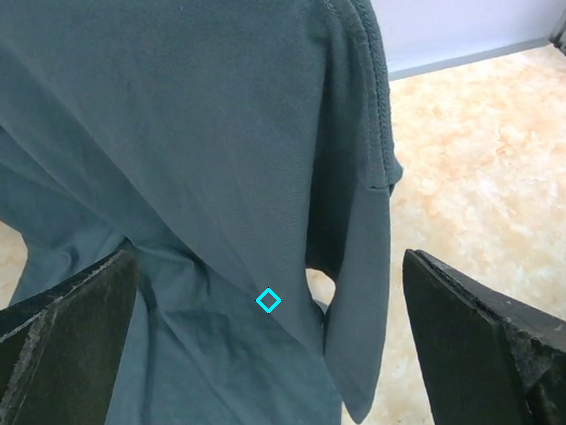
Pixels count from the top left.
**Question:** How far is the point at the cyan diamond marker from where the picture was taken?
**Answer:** Approx. 315 millimeters.

